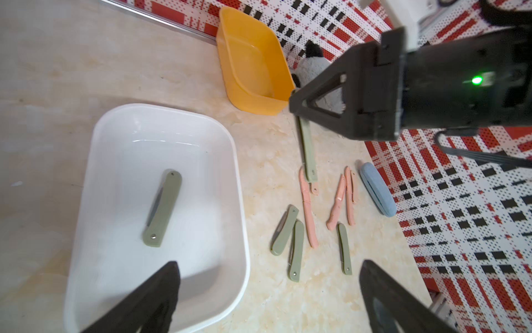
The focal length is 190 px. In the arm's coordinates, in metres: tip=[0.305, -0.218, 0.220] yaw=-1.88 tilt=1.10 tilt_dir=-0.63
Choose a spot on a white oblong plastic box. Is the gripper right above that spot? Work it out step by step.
White oblong plastic box: pixel (148, 140)
Where the gripper would land: (185, 278)
Offset right in the picture ≈ -0.093 m
Offset up in the picture ≈ 0.172 m
Picture right, in the arm's axes = (cos(yaw), sin(yaw)) = (cos(-1.88), sin(-1.88)) = (-0.304, -0.953)
Picture up, in the arm's axes = (-sin(yaw), cos(yaw)) = (0.953, -0.304)
Move = offset right · picture right + offset up · picture up = -0.093 · (-0.304, -0.953) + 0.172 · (0.953, -0.304) = (0.192, 0.036) m
New position = tip + move = (0.305, -0.218) + (0.192, 0.036) = (0.497, -0.182) m
Distance to move = √(0.192² + 0.036²) = 0.195 m
Lined up (within 0.02 m)? 0.195 ≥ 0.02, so no
